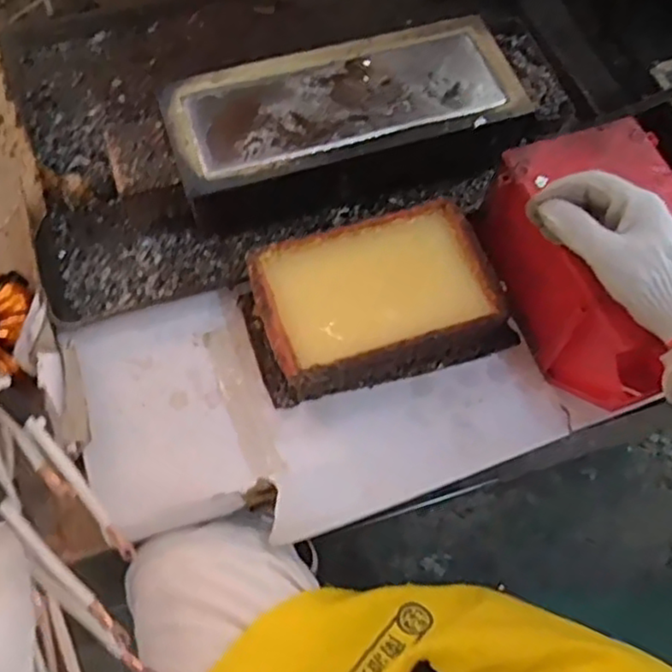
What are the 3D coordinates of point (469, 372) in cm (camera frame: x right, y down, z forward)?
(12.2, 3.3, 62.3)

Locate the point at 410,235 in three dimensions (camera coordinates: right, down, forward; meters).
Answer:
(0.068, -0.091, 0.619)

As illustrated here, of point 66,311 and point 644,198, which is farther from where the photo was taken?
point 66,311

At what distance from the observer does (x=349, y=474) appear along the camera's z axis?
0.583 m

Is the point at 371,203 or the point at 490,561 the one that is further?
the point at 490,561

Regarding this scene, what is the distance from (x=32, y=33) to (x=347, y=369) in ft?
1.847

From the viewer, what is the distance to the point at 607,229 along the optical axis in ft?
1.596

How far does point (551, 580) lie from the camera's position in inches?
51.52

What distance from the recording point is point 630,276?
0.484 meters

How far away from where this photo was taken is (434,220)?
625 millimetres

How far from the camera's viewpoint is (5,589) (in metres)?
0.378

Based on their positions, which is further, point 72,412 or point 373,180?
point 373,180

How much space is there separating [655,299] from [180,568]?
0.415 meters

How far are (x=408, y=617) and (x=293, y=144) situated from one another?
428 mm

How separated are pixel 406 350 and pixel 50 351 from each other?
0.994ft

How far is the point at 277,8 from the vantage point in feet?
2.776

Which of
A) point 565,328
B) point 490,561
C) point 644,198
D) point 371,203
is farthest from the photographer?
point 490,561

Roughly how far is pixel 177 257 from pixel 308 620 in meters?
0.354

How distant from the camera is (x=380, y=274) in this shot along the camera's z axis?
2.011 ft

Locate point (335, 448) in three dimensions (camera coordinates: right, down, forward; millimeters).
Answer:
(0, 97, 593)

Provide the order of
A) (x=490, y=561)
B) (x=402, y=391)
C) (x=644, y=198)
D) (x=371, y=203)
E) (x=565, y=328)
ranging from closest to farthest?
(x=644, y=198) < (x=565, y=328) < (x=402, y=391) < (x=371, y=203) < (x=490, y=561)

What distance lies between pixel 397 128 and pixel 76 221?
33.4cm

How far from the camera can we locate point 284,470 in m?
0.581
